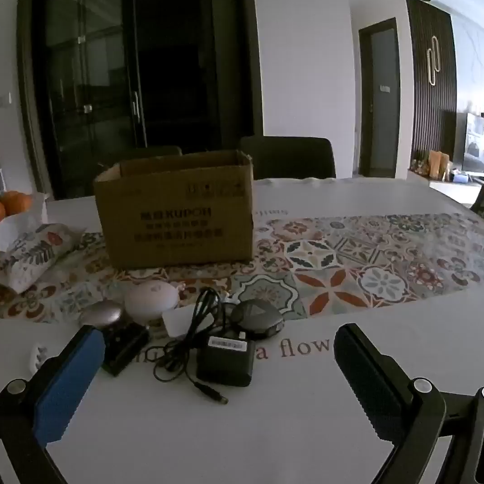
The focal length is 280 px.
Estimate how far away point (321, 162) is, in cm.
93.6
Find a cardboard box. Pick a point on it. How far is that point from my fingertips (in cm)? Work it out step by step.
Where the fingertips would meet: pixel (220, 323), depth ~ 12.9 cm
Cardboard box: pixel (167, 209), depth ~ 38.2 cm
Ahead = object depth - fingertip depth = 38.2 - 12.9 = 25.3 cm
Right of the fingertips ~ -7.1 cm
Down from the fingertips ~ -8.7 cm
Straight-line distance = sqrt(ahead**2 + right**2 + down**2) = sqrt(25.3**2 + (-7.1)**2 + (-8.7)**2) = 27.7 cm
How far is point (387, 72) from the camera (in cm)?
231.0
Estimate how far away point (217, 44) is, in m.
1.43
